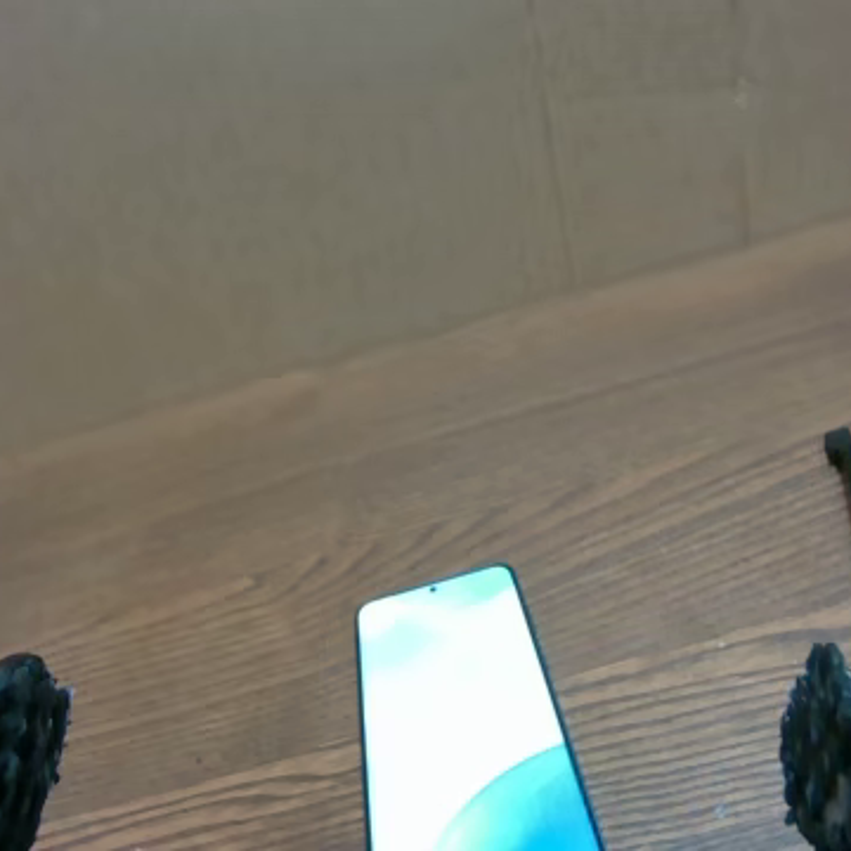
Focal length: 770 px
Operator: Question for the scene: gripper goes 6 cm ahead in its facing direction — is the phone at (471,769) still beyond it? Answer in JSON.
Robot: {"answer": true}
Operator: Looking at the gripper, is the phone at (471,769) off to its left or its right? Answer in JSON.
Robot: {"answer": "right"}
